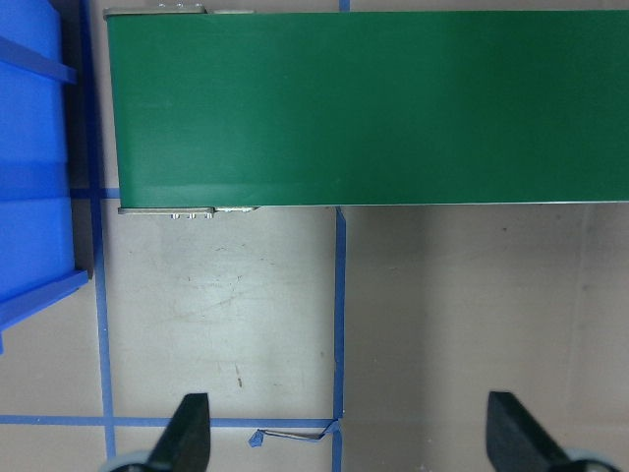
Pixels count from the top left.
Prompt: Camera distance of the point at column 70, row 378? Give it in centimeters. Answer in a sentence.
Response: Along the camera's viewing axis, the point at column 70, row 378 is 47.4 cm out.

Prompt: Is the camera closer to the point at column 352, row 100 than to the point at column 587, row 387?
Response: yes

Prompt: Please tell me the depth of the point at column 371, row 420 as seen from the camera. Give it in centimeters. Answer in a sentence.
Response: The estimated depth of the point at column 371, row 420 from the camera is 48.0 cm.

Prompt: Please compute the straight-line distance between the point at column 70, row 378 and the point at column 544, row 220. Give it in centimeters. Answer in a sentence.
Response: The point at column 70, row 378 and the point at column 544, row 220 sit about 50.9 cm from each other.

